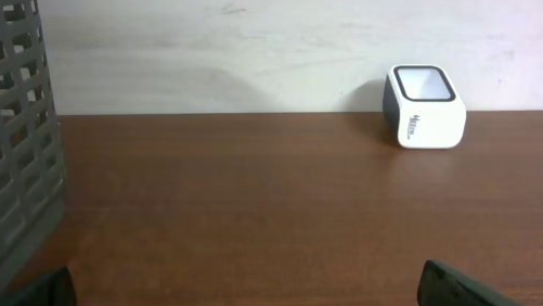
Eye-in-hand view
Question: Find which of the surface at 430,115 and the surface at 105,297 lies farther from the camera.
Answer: The surface at 430,115

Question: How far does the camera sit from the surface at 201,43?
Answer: 22.7 in

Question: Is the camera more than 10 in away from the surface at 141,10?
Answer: Yes

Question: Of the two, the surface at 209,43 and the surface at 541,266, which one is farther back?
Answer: The surface at 209,43

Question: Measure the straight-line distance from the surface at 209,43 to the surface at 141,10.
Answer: 4.6 in

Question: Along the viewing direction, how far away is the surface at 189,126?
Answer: 23.2 in

